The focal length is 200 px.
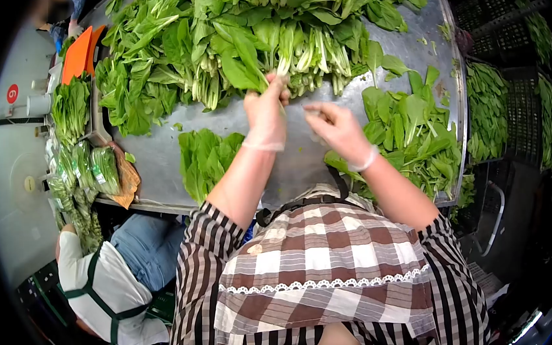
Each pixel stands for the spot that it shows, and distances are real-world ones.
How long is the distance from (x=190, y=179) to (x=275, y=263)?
15.36 inches

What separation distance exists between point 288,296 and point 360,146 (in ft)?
0.804

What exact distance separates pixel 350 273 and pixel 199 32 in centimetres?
43.3

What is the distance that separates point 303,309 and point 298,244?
9.3 cm

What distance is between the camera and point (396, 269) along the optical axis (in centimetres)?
17.3

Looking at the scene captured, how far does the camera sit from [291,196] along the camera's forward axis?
59.3 centimetres

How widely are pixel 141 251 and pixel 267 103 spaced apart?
0.794 metres

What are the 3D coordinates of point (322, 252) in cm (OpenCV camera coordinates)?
(5.4, 9.7, 22.3)

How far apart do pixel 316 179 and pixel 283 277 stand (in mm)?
417

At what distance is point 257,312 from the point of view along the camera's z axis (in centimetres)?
16.7

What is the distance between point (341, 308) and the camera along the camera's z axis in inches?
5.98

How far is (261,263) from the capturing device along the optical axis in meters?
0.222

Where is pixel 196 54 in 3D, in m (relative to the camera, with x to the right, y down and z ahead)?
(-0.154, -0.217, 0.306)

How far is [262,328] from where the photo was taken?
0.497 ft

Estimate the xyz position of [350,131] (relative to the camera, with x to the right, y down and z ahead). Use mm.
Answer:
(120, -66, 302)

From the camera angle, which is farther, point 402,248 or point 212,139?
point 212,139

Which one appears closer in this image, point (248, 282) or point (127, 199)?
point (248, 282)

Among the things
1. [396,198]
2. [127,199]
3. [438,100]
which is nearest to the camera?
[396,198]

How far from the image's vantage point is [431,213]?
26.7cm

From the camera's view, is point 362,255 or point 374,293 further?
point 362,255

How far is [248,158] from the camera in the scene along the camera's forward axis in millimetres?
319

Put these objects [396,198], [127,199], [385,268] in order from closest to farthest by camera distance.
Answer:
[385,268] → [396,198] → [127,199]

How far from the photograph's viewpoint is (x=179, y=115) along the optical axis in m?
0.546
